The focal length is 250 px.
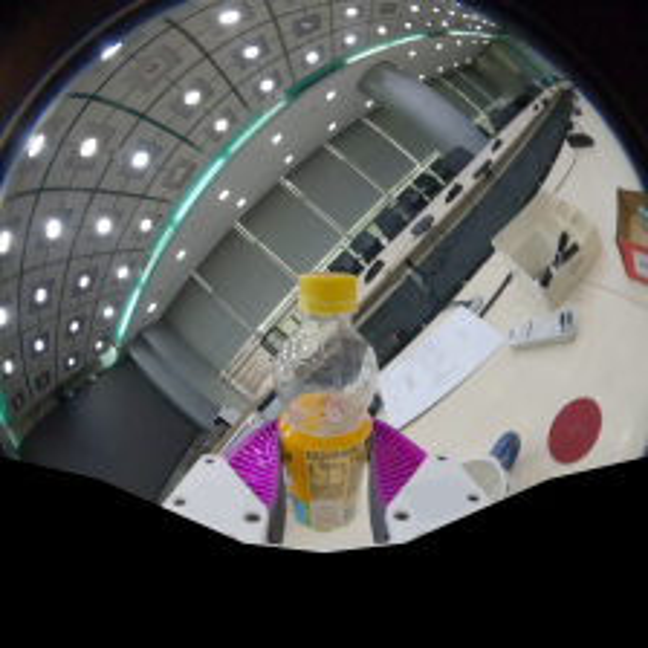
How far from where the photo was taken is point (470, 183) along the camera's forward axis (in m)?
1.454

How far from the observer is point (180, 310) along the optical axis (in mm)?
5021

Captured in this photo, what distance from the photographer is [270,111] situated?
99.73 inches

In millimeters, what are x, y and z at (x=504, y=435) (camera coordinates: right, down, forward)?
(204, 127, 208)

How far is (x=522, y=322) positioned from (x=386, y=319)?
1.596 metres

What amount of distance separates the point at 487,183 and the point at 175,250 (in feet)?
13.830

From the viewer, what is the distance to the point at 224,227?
4496mm

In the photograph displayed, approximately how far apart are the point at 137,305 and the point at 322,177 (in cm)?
453.9

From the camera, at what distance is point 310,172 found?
16.039 ft

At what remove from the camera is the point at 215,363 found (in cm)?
529.0

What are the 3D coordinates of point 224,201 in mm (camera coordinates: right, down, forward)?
(-1683, -2049, 3654)

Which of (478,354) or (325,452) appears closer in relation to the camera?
(325,452)

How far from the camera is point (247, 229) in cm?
495.1

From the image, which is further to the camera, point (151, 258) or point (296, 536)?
point (151, 258)

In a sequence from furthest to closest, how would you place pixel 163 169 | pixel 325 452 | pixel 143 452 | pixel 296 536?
pixel 143 452
pixel 163 169
pixel 296 536
pixel 325 452

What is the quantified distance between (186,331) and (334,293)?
5892 mm

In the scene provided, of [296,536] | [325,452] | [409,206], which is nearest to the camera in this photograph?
[325,452]

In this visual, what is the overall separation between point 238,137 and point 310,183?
2.522 metres

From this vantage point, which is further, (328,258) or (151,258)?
(328,258)

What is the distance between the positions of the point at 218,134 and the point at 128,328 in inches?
142.69

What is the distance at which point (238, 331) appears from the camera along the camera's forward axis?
5.251 metres

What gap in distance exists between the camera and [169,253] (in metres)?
3.374

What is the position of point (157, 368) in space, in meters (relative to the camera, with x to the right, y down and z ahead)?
(-3.288, 0.899, 4.136)
